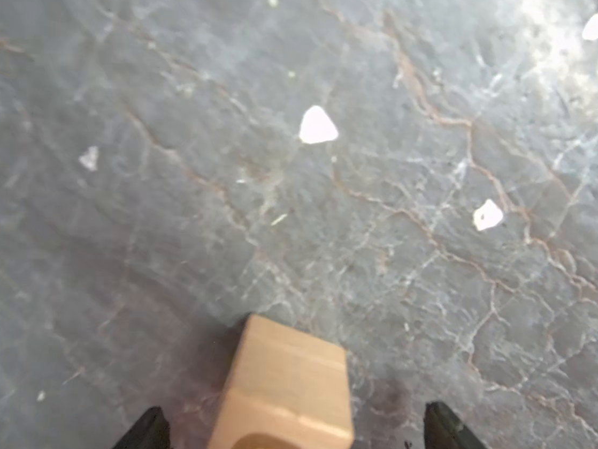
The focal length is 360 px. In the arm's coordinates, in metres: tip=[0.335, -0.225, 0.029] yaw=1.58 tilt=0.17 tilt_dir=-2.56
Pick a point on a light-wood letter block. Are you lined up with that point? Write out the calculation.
Light-wood letter block: pixel (284, 427)
Spot straight below the gripper: (297, 422)
Error right in the picture ≈ -0.002 m
Error up in the picture ≈ 0.011 m
Picture right, in the arm's axes = (cos(yaw), sin(yaw)) = (cos(1.58), sin(1.58)) = (-0.009, 1.000)
Picture up, in the arm's axes = (-sin(yaw), cos(yaw)) = (-1.000, -0.009)
Move = error right × picture right + error up × picture up = -0.002 × (-0.009, 1.000) + 0.011 × (-1.000, -0.009) = (-0.011, -0.002) m
Goal = tip + move = (0.335, -0.225) + (-0.011, -0.002) = (0.324, -0.227) m
Length of the move = √((-0.011)² + (-0.002)²) = 0.011 m
Lined up (within 0.02 m)? 0.011 < 0.02, so yes
